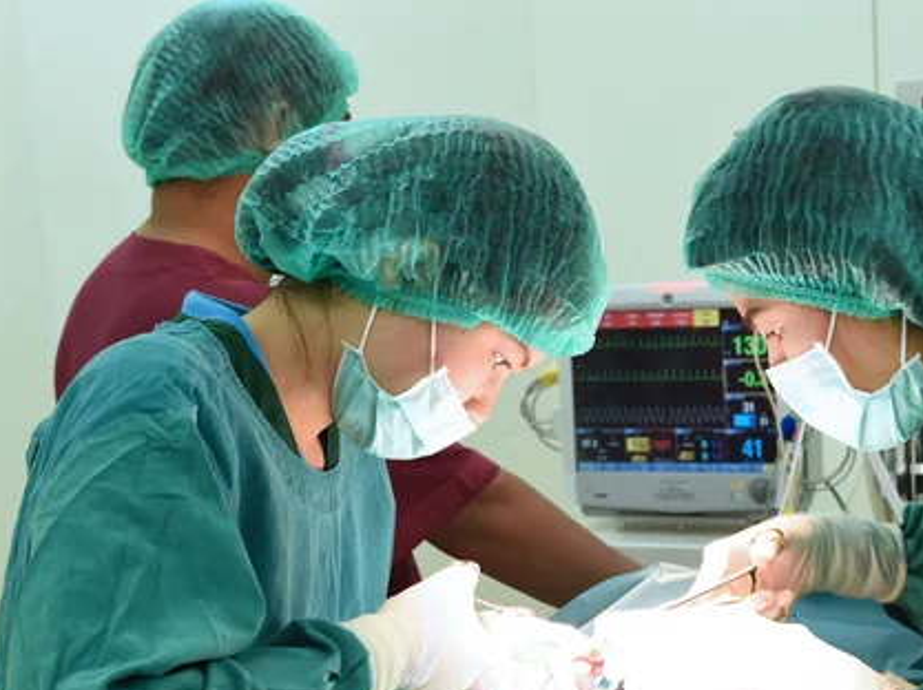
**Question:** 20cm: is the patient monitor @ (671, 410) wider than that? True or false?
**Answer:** true

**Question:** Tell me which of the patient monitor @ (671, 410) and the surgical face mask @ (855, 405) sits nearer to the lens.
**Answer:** The surgical face mask, I think.

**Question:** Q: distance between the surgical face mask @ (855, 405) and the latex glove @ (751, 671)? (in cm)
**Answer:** Approximately 23cm.

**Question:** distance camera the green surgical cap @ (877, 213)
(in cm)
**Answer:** Around 150cm.

